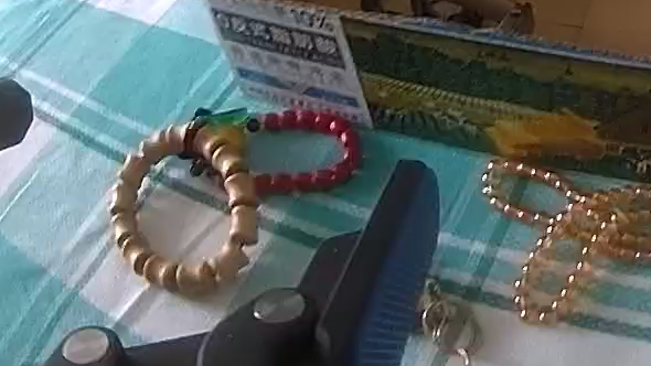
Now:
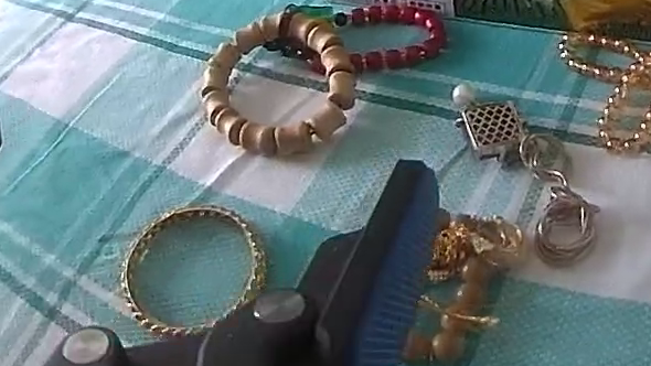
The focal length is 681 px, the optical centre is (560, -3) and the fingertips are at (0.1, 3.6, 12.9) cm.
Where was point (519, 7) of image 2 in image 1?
[439, 129]
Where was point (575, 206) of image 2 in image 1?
out of view
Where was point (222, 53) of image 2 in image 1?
[130, 165]
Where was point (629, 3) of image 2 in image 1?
[560, 138]
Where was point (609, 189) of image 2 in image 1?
[519, 365]
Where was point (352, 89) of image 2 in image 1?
[255, 225]
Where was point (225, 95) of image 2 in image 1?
[133, 216]
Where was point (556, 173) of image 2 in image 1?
[460, 349]
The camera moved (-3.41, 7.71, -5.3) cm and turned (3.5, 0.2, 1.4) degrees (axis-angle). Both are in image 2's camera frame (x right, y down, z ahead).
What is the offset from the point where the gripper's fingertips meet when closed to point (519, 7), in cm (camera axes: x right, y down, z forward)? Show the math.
Same point in image 1: (439, 129)
Lens distortion: small
With the camera's turn undone = (439, 129) rotated by (-3.5, -0.2, -1.4) degrees = (439, 176)
Shift in y = 176 - 7 = 169 px
Pixels from centre = 176 - (-3) = 179 px
Depth = (focal length · move down - pixels from centre · move ahead) / shift = (681 · 7.71 - 179 · (-5.3)) / 169 = (5250.51 - (-948.7)) / 169 = 6199.21 / 169 = 36.7 cm
Right of the camera = (x - centre x) · depth / focal length = (519 - 560) · 36.7 / 681 = -2.2 cm
Down from the camera = (y - centre y) · depth / focal length = (7 - (-3)) · 36.7 / 681 = 0.5 cm
From the fingertips = (right, down, depth) - fingertips = (-2.2, 0.5, 36.7) - (0.1, 3.6, 12.9) = (-2.3, -3.1, 23.8) cm
Is that point where the fingertips would close? no
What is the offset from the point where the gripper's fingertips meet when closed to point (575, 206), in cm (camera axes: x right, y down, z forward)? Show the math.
Same point in image 1: out of view, so can't triangulate
Depth ≈ 26.6 cm
Right of the camera ≈ 0.6 cm
Down from the camera ≈ 8.5 cm
From the fingertips = (right, down, depth) - fingertips = (0.6, 8.5, 26.6) - (0.1, 3.6, 12.9) = (0.5, 4.9, 13.7) cm
Is that point where the fingertips would close? no
